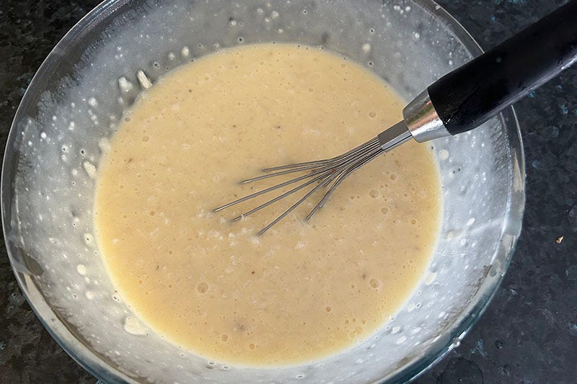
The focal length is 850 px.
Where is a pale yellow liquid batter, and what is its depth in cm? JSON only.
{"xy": [294, 254], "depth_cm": 39.9}
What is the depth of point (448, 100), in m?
0.32
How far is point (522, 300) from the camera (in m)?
0.40
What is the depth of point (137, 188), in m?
0.42
